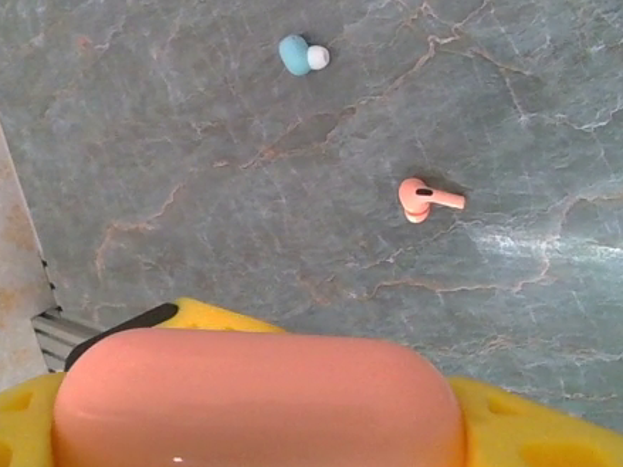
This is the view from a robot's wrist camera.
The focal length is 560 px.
Say whether the pink case located at 256,429 is located less than 100 millimetres from the camera that shot this. Write 1 for yes and 0 for no.
1

Quick one: the surface at 195,459 nearer the lens than the surface at 389,263? Write 1 for yes and 0 for no.
1

Determine whether the surface at 469,358 is located at a distance greater than 400 millimetres from the camera. Write 1 for yes and 0 for no.
0

